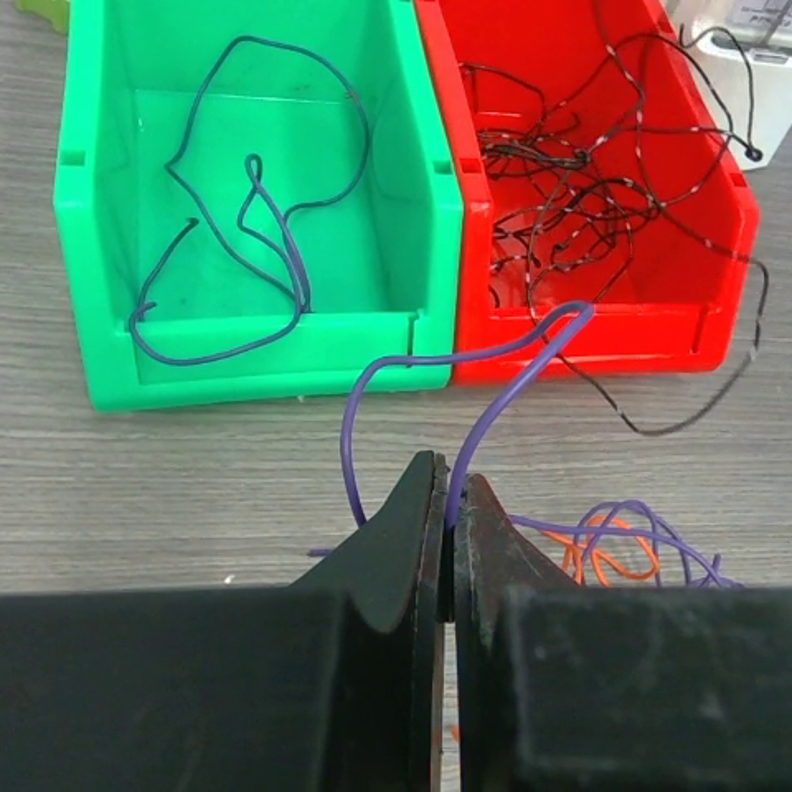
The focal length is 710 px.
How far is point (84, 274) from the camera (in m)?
0.208
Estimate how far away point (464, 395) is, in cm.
29.5
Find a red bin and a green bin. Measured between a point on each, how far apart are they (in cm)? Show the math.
Red bin: at (657, 330), depth ≈ 28.5 cm
Green bin: at (380, 243), depth ≈ 31.0 cm
Difference in the image plane ≈ 12.1 cm
Depth difference = 31.0 - 28.5 = 2.5 cm
Total distance = √(difference in the image plane² + depth difference²) = √(12.1² + 2.5²) = 12.4 cm
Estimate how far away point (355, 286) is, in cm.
30.2
